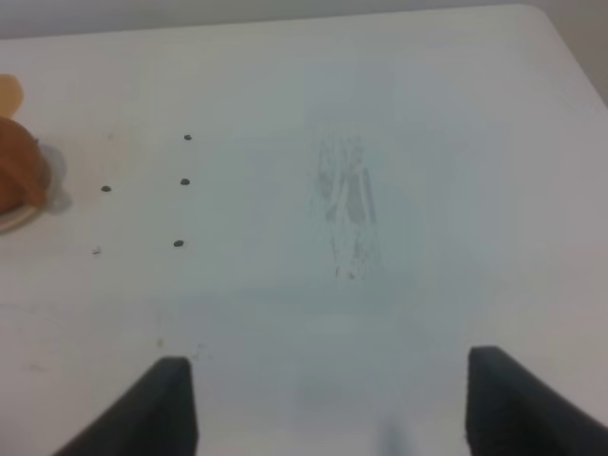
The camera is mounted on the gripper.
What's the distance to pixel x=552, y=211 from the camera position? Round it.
Looks like 47 cm.
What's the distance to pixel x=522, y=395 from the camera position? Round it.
Looks like 9 cm.
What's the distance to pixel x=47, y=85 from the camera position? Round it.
Looks like 60 cm.
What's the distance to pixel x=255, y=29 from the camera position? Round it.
Looks like 66 cm.
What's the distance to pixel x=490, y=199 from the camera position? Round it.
Looks like 48 cm.
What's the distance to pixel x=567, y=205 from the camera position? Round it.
Looks like 47 cm.
